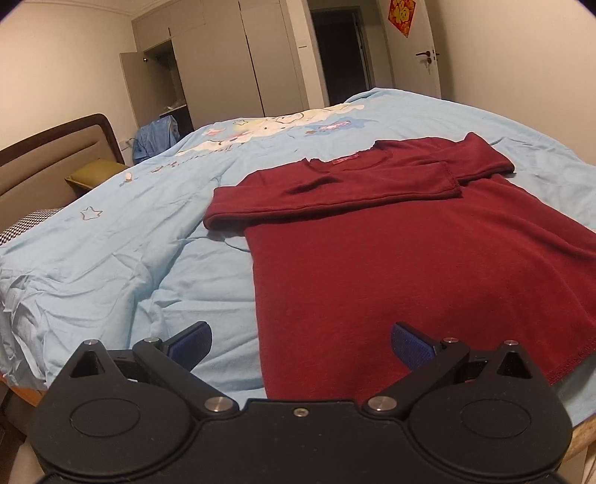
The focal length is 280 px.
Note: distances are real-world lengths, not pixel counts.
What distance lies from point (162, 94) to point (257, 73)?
125.6 cm

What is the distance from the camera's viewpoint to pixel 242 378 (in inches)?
6.82

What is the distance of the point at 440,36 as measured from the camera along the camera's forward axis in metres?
1.71

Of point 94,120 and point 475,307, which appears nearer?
point 475,307

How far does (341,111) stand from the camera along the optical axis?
1187mm

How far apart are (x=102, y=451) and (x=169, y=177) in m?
0.85

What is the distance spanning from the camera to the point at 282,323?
196 mm

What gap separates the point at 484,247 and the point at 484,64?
2206 millimetres

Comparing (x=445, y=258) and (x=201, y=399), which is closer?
(x=201, y=399)

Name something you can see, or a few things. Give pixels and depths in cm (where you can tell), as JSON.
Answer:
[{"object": "dark doorway", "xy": [343, 56], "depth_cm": 337.1}, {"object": "door", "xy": [421, 56], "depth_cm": 172.2}, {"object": "light blue bedsheet", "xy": [149, 238]}, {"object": "olive pillow", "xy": [95, 175], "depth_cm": 132.7}, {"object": "wardrobe", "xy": [224, 63], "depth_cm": 226.4}, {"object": "padded headboard", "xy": [56, 149]}]

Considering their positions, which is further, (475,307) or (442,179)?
(442,179)

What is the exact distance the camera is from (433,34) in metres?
1.78

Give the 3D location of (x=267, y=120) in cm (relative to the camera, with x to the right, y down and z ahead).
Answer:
(-20.5, -79.5, 146.5)

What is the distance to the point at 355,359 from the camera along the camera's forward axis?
6.14 inches

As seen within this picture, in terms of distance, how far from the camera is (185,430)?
0.05m

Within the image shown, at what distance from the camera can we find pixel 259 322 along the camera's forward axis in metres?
0.20

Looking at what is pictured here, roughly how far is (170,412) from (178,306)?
21.6 cm

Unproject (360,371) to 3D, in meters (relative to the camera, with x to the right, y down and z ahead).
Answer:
(0.032, 0.065, 0.149)
